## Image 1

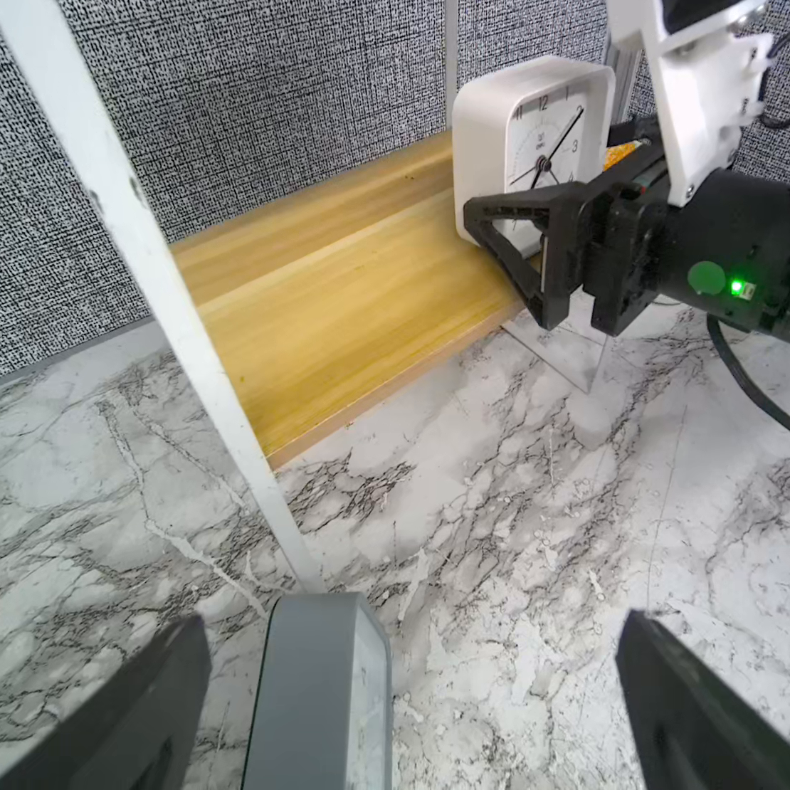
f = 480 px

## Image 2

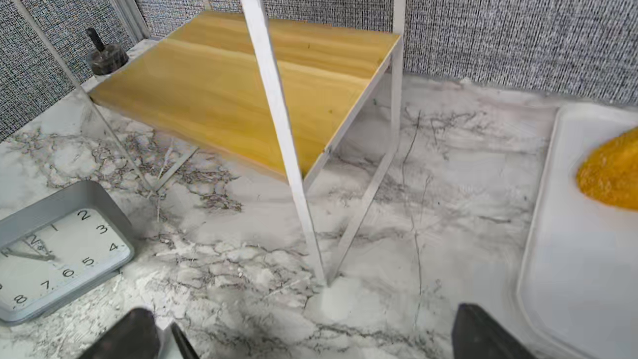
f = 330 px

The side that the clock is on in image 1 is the right.
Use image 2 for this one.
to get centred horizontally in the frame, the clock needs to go right.
